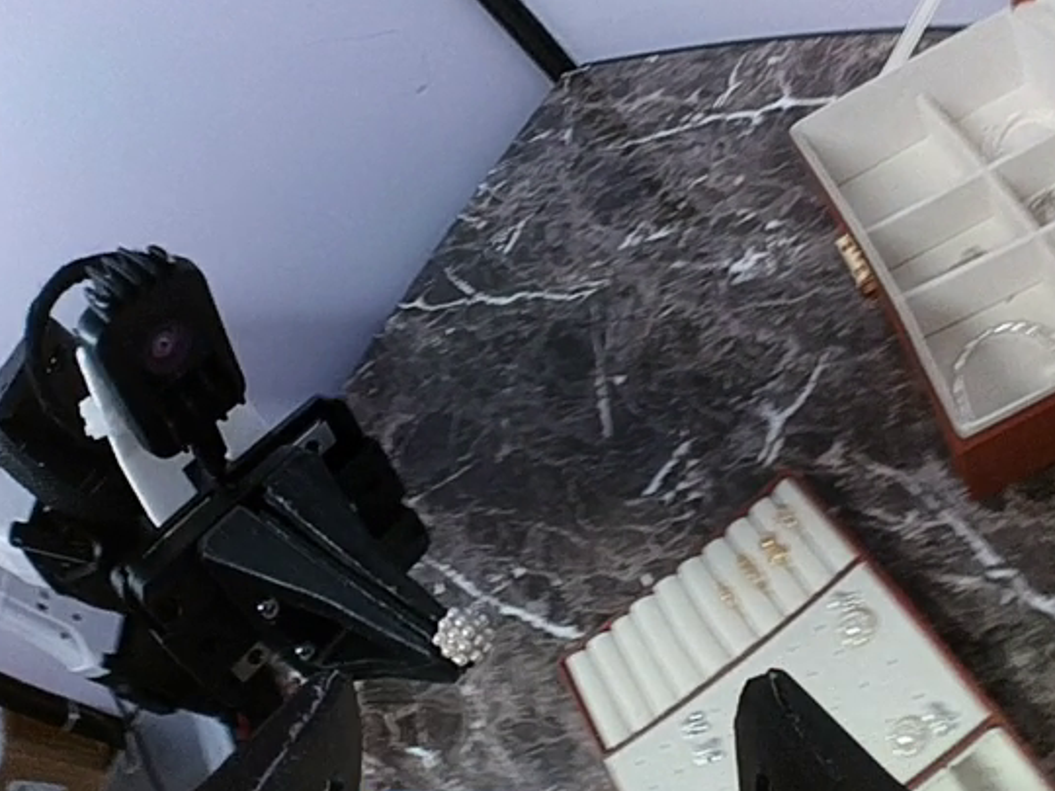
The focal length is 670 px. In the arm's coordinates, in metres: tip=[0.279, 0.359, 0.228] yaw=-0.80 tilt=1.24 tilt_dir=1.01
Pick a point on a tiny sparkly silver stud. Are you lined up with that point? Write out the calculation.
Tiny sparkly silver stud: at (462, 639)
Going straight down, the gripper lands at: (848, 768)
Offset right in the image ≈ -0.051 m
Offset up in the image ≈ 0.030 m
Image right, in the arm's axes = (cos(yaw), sin(yaw)) = (cos(-0.80), sin(-0.80)) = (0.697, -0.717)
Image up, in the arm's axes = (-sin(yaw), cos(yaw)) = (0.717, 0.697)
Move = offset right × image right + offset up × image up = -0.051 × (0.697, -0.717) + 0.030 × (0.717, 0.697) = (-0.014, 0.057) m
Target = tip + move = (0.279, 0.359) + (-0.014, 0.057) = (0.265, 0.416) m
Distance to move = √((-0.014)² + 0.057²) = 0.059 m
Lined up (within 0.02 m)? 0.059 ≥ 0.02, so no
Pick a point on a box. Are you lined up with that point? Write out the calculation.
Box: at (1005, 176)
Going straight down, the gripper lands at: (848, 768)
Offset right in the image ≈ 0.169 m
Offset up in the image ≈ 0.240 m
Image right, in the arm's axes = (cos(yaw), sin(yaw)) = (cos(-0.80), sin(-0.80)) = (0.697, -0.717)
Image up, in the arm's axes = (-sin(yaw), cos(yaw)) = (0.717, 0.697)
Move = offset right × image right + offset up × image up = 0.169 × (0.697, -0.717) + 0.240 × (0.717, 0.697) = (0.290, 0.046) m
Target = tip + move = (0.279, 0.359) + (0.290, 0.046) = (0.569, 0.405) m
Distance to move = √(0.290² + 0.046²) = 0.294 m
Lined up (within 0.02 m)? 0.294 ≥ 0.02, so no
